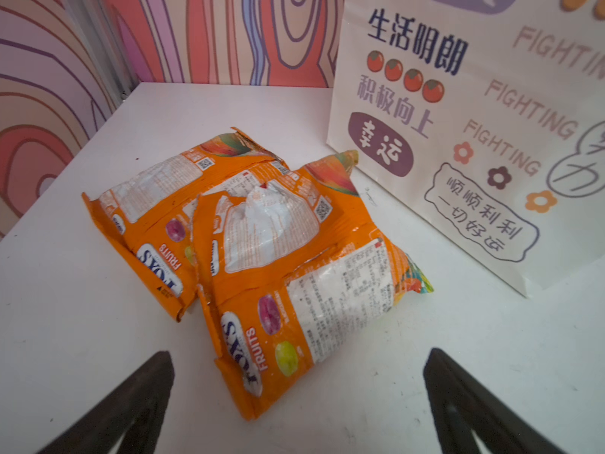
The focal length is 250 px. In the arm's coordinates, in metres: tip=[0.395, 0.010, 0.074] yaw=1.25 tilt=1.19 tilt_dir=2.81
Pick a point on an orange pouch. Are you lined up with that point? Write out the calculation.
Orange pouch: pixel (303, 271)
Going straight down, the gripper lands at: (290, 401)
Offset right in the image ~ 0.006 m
Offset up in the image ~ 0.046 m
Image right, in the arm's axes = (cos(yaw), sin(yaw)) = (cos(1.25), sin(1.25)) = (0.315, 0.949)
Image up, in the arm's axes = (-sin(yaw), cos(yaw)) = (-0.949, 0.315)
Move = offset right * image right + offset up * image up = 0.006 * (0.315, 0.949) + 0.046 * (-0.949, 0.315) = (-0.042, 0.020) m
New position = tip + move = (0.395, 0.010) + (-0.042, 0.020) = (0.353, 0.030) m
Distance to move = sqrt((-0.042)**2 + 0.020**2) = 0.047 m
Lined up (within 0.02 m)? 0.047 >= 0.02, so no
